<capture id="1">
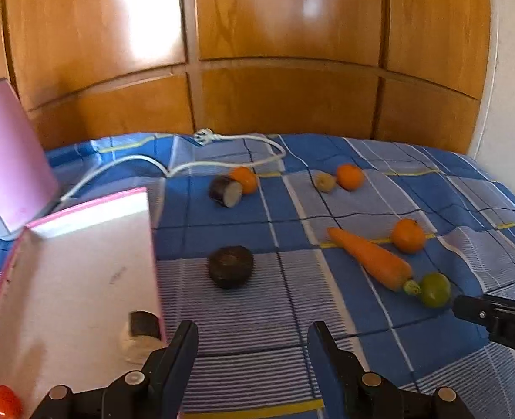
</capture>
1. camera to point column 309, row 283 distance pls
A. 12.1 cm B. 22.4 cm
B
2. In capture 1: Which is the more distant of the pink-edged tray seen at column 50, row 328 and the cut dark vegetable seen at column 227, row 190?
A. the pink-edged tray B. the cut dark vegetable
B
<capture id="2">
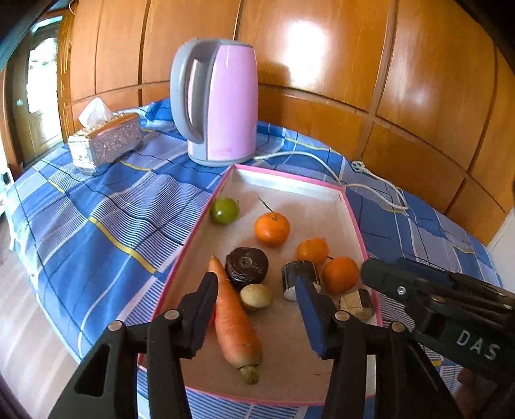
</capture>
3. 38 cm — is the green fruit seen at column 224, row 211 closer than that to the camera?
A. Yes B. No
A
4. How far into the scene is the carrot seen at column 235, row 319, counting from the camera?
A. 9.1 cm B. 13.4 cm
B
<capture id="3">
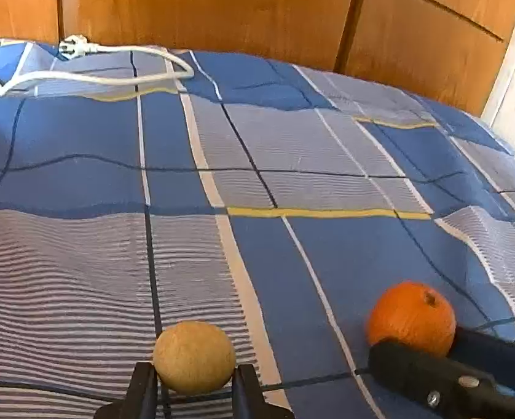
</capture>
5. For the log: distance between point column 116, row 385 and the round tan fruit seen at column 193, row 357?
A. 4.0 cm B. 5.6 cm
A
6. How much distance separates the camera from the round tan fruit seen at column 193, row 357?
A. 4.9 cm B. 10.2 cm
B
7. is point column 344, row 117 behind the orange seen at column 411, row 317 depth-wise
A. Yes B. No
A
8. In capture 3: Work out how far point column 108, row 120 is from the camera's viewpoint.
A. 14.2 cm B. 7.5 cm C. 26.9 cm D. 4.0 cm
C
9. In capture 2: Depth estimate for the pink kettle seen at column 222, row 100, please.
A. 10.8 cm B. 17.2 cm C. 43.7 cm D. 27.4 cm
D
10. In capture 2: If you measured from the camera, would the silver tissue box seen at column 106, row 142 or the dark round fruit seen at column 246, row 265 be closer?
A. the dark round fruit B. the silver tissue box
A
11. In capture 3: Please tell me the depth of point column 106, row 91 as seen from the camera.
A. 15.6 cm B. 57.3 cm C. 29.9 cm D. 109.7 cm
C
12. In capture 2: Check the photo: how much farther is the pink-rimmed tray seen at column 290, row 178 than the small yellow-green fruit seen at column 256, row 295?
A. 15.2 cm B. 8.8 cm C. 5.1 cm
A
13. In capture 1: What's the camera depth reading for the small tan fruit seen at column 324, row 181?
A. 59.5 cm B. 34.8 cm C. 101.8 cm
B
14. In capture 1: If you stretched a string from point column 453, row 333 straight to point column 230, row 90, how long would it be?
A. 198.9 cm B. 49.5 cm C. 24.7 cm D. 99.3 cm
B
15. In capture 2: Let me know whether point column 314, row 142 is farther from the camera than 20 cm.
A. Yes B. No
A
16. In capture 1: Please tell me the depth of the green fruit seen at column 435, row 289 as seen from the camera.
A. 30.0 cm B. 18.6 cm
B
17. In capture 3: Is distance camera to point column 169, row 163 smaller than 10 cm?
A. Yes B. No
B
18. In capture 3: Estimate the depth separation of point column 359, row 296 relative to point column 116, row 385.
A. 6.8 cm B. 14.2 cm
A
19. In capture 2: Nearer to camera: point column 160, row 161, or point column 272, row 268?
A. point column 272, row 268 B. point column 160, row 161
A
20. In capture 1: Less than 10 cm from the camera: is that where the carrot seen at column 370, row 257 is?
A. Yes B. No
B
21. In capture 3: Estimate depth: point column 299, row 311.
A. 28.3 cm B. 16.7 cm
B
